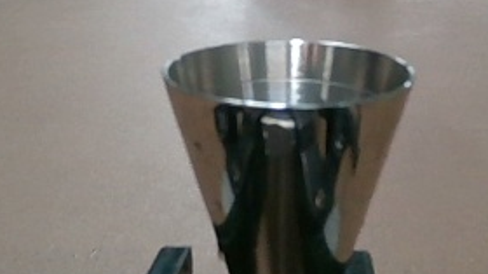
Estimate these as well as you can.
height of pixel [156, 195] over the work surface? 0.000 metres.
